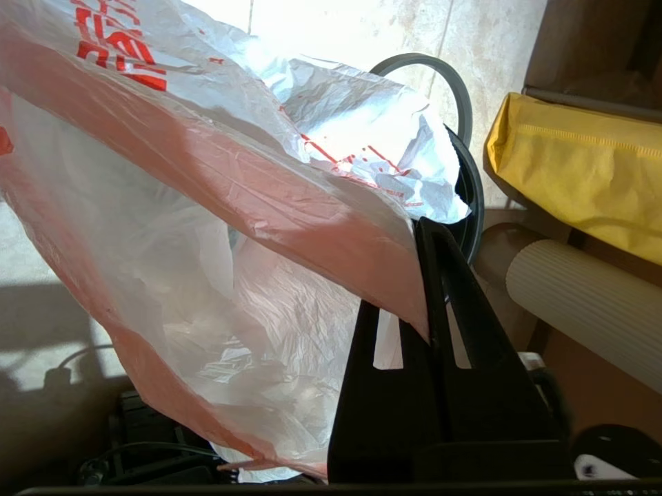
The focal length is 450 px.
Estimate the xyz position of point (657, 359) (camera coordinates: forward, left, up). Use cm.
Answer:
(58.3, -45.4, -15.5)

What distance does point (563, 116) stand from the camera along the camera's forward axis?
0.628 m

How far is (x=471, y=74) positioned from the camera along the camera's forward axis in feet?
2.313

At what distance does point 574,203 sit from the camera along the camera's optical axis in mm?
666

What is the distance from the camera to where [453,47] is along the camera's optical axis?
0.678 meters

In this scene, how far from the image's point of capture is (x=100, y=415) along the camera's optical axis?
0.658m

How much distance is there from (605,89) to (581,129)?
0.268 meters

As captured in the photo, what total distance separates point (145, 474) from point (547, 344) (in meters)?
1.040

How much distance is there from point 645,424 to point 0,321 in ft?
3.835

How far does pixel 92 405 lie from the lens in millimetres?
649

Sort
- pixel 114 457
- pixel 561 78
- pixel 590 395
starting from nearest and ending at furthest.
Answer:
pixel 114 457 < pixel 561 78 < pixel 590 395

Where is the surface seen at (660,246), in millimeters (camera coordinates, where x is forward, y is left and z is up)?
(602, -472, 3)

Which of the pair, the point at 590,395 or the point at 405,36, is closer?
the point at 405,36

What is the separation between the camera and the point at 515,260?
0.824 m

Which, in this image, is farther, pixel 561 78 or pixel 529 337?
pixel 529 337

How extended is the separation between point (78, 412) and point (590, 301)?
768 millimetres

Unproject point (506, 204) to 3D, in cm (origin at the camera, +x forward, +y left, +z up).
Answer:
(86.1, -34.5, 8.7)

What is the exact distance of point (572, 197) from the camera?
0.664 meters

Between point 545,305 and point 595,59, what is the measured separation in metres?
0.466

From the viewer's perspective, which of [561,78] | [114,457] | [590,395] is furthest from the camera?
[590,395]

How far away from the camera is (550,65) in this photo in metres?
0.755

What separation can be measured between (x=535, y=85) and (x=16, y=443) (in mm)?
943

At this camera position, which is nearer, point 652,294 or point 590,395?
point 652,294
